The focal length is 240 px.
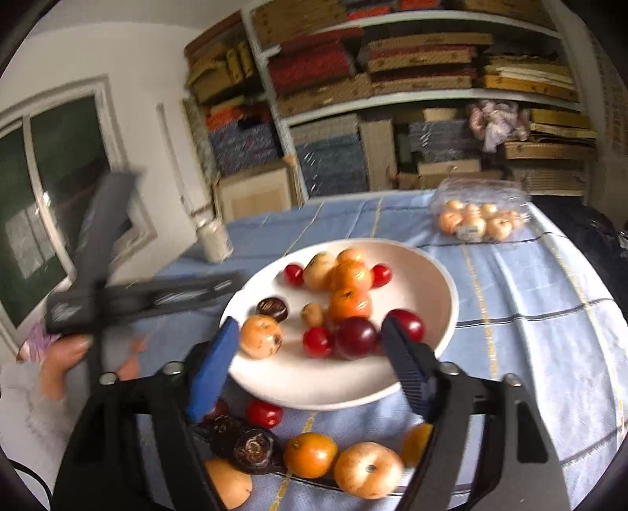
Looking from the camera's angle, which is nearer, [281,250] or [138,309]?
[138,309]

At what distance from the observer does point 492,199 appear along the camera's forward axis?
30.8 cm

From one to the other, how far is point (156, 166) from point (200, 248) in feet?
3.505

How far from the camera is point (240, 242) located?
570 mm

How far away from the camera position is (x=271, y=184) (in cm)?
136.9

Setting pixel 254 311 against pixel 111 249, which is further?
pixel 254 311

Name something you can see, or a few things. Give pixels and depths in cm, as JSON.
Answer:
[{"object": "round white plate", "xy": [440, 275], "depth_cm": 23.6}, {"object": "small brown fruit", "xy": [312, 313], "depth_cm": 25.1}]

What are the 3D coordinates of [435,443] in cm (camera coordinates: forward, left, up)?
(4.0, -3.1, -4.5)

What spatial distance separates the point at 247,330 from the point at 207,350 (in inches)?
5.63

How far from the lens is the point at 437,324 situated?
7.62 inches

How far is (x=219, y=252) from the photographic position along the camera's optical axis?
49.5 cm

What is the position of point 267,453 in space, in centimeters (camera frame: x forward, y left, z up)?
(13.1, 3.1, -14.1)

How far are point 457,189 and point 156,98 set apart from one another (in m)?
1.770

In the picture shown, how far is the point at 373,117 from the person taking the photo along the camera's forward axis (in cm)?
115.0

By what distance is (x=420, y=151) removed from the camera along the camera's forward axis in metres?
1.064

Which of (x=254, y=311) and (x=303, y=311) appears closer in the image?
(x=303, y=311)

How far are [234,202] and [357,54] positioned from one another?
1222 millimetres

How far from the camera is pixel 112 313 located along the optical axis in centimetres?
10.0
